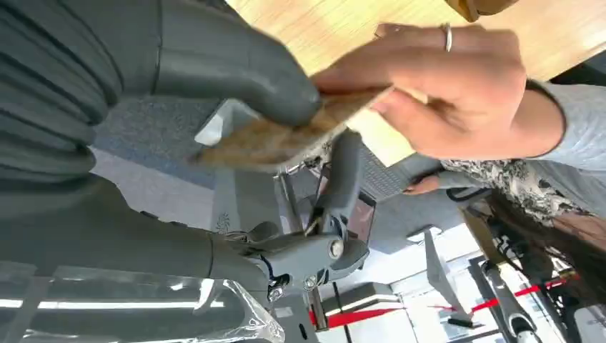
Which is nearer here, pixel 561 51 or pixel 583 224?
pixel 561 51

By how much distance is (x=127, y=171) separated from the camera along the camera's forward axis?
1.40 meters

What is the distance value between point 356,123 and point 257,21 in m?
0.20

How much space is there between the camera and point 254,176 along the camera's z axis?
1150 mm

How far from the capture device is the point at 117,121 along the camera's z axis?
3.877 ft

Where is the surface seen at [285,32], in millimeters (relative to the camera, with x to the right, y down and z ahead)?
(-18, -139, 303)

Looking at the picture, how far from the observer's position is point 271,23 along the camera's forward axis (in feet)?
0.96

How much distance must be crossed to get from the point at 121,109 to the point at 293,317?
95.2 centimetres

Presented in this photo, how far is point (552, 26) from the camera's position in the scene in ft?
1.26

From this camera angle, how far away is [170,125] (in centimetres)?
126.2

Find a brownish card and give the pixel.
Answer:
(286, 136)

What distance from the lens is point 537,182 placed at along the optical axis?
2.020 ft

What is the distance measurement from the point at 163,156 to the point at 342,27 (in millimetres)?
1284

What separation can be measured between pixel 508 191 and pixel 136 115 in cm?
123.4

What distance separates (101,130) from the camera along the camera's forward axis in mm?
1193

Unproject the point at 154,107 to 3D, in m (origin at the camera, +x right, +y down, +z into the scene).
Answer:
(-0.570, -0.252, 1.173)

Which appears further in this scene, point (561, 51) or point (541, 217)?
point (541, 217)
